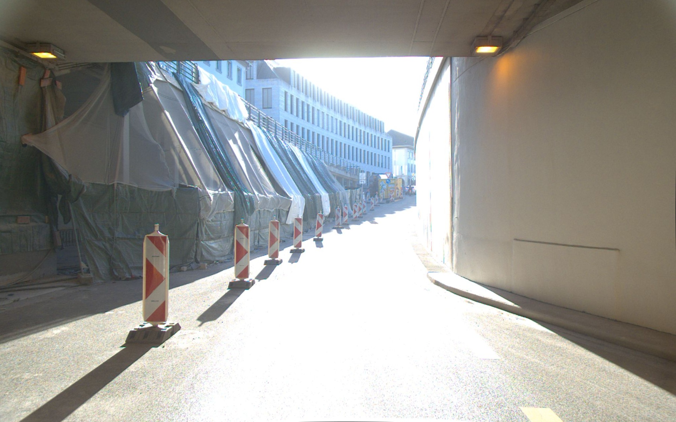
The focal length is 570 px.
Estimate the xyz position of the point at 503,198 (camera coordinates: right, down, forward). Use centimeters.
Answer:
(294, -15, 1043)

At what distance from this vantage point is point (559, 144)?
892 centimetres

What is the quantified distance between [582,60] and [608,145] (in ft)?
4.34

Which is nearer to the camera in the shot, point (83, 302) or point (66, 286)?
point (83, 302)

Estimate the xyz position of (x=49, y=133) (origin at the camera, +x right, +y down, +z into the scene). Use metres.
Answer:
(-6.09, -1.46, 11.78)

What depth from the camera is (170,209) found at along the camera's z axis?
1390 centimetres

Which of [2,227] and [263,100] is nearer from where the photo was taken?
[2,227]

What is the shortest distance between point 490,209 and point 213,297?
5.42m

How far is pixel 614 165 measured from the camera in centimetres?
781

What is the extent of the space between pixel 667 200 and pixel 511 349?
2656mm

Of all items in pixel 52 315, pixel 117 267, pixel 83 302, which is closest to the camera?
pixel 52 315

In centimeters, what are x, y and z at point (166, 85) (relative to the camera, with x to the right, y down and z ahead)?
(-535, -351, 1717)

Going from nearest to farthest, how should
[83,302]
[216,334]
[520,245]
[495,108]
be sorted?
[216,334] < [83,302] < [520,245] < [495,108]

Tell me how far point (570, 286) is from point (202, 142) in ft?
40.5

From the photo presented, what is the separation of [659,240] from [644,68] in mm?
2089

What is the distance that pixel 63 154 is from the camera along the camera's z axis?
11945 mm

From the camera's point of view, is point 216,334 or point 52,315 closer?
point 216,334

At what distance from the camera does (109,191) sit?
12533 mm

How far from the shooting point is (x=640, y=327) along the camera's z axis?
7.14 metres

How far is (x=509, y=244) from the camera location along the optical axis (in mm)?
10222

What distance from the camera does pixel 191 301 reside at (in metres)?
9.54

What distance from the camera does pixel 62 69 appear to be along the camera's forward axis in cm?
1255

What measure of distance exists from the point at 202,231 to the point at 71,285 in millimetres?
4503
